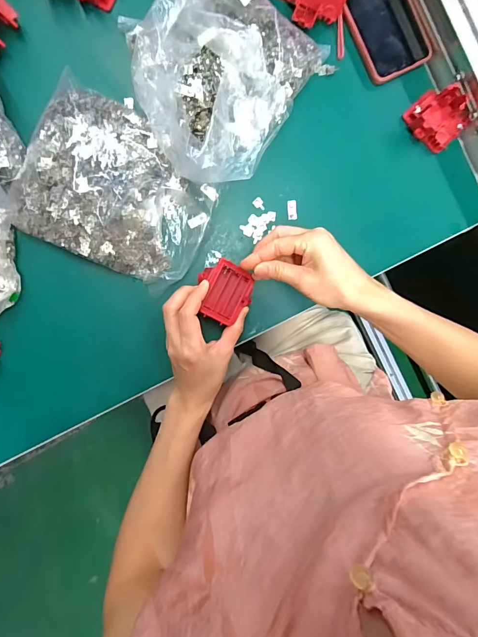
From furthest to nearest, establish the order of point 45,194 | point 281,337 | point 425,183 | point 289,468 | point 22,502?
point 22,502 → point 281,337 → point 425,183 → point 45,194 → point 289,468

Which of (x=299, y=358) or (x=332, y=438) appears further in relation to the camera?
(x=299, y=358)

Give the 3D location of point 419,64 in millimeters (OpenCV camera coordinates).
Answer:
(222, -313, 431)

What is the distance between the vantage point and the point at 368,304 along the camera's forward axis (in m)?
0.35

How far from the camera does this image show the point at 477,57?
1.324ft

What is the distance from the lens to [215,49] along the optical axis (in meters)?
0.37

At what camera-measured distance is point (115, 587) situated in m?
0.38

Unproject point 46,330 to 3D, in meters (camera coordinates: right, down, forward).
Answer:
(-0.240, 0.014, 0.437)

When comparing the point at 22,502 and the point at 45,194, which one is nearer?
the point at 45,194

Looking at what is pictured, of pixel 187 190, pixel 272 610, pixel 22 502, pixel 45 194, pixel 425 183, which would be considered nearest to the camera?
pixel 272 610

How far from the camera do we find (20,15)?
378mm

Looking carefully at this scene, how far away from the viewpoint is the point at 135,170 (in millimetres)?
388

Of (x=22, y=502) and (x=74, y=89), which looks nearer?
(x=74, y=89)

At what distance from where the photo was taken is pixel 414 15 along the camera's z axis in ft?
1.38

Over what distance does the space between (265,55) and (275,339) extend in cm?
37.7

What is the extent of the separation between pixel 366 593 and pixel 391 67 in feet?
1.66

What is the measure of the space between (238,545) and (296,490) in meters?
0.05

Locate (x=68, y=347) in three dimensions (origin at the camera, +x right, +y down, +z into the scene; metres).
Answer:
(-0.215, 0.036, 0.444)

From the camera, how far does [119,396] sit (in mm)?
453

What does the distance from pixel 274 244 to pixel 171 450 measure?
25.4 centimetres

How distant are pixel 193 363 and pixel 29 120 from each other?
33.9 cm

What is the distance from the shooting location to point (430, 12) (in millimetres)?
407

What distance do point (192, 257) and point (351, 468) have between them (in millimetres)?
273
